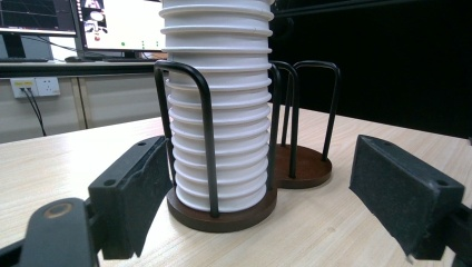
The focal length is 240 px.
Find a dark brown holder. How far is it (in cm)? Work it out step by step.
Position in the image: (304, 166)
Endpoints: (306, 60), (308, 187)
Span in pixels = √((308 - 306)² + (187 - 60)²) = 127 px
Real span ≈ 15.6 cm
Distance = focal length × real span / span in pixels = 240 × 15.6 / 127 = 29.5 cm
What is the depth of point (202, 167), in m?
0.19
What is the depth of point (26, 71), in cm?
90.1
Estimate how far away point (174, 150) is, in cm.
20.8
